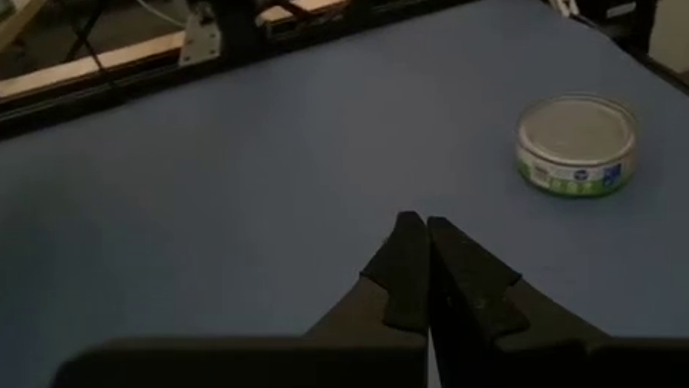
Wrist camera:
Input: Would you mind estimating how wide the green-labelled tin is?
Output: About 8 cm
Input: How much distance separates the camera from the green-labelled tin?
Output: About 33 cm
